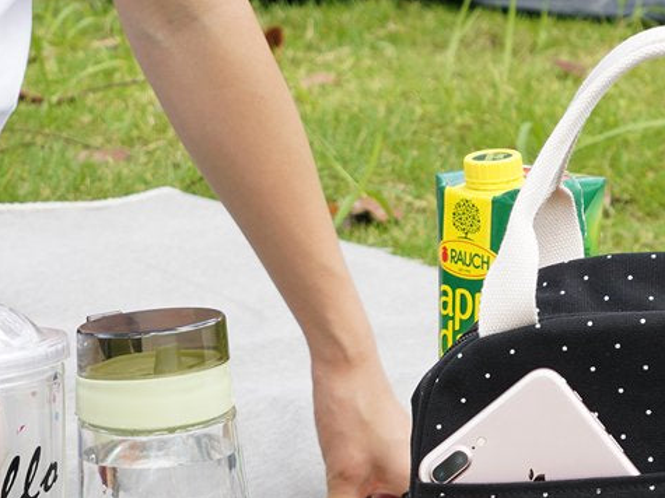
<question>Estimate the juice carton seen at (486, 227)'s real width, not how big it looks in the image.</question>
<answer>My estimate is 8.6cm.</answer>
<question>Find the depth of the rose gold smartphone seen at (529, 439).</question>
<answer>It's roughly 125.9cm from the lens.</answer>
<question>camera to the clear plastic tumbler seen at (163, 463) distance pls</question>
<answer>134.3cm or so.</answer>
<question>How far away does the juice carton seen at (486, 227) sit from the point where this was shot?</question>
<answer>Approximately 148.9cm.</answer>
